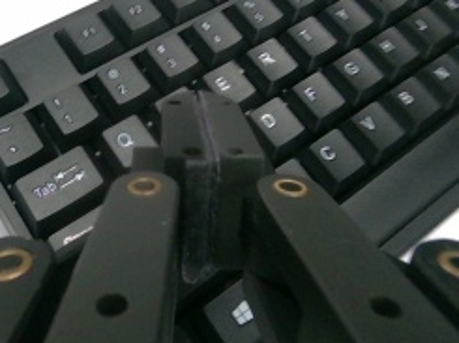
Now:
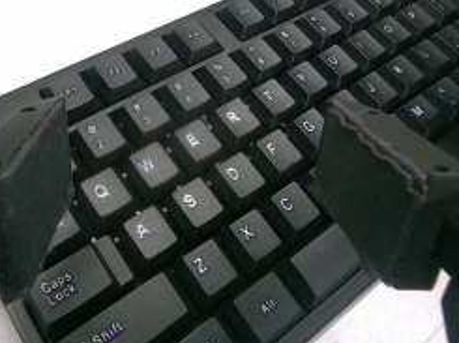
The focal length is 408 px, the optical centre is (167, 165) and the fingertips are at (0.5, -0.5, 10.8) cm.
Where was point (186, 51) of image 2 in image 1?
out of view
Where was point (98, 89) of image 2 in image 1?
[118, 30]
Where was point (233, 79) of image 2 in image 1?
[267, 17]
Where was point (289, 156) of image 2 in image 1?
[330, 101]
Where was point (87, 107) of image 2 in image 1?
[107, 50]
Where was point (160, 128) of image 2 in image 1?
[187, 72]
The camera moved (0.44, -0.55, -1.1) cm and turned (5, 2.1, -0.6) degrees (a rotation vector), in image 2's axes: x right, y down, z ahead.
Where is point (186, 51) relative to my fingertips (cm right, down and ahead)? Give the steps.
In image 1: out of view, so can't triangulate
Depth ≈ 16.5 cm
Right of the camera = (x - centre x) * depth / focal length = (186 - 167) * 16.5 / 408 = 0.8 cm
Down from the camera = (y - centre y) * depth / focal length = (51 - 165) * 16.5 / 408 = -4.6 cm
From the fingertips = (right, down, depth) - fingertips = (0.8, -4.6, 16.5) - (0.5, -0.5, 10.8) = (0.3, -4.1, 5.7) cm
Between the fingers? no
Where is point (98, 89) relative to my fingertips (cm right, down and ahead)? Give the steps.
In image 1: (118, 30)
Lens distortion: small
Without the rotation = (118, 30) rotated by (-5, -2.1, 0.6) degrees = (105, 67)
Shift in y = 67 - 89 = -22 px
Pixels from centre = 67 - 165 = -98 px
Depth = (focal length * move down - pixels from centre * move ahead) / shift = (408 * (-0.55) - (-98) * (-1.1)) / (-22) = (-224.4 - 107.8) / (-22) = -332.2 / (-22) = 15.1 cm
Right of the camera = (x - centre x) * depth / focal length = (98 - 167) * 15.1 / 408 = -2.6 cm
Down from the camera = (y - centre y) * depth / focal length = (89 - 165) * 15.1 / 408 = -2.8 cm
From the fingertips = (right, down, depth) - fingertips = (-2.6, -2.8, 15.1) - (0.5, -0.5, 10.8) = (-3.1, -2.3, 4.3) cm
Between the fingers? no
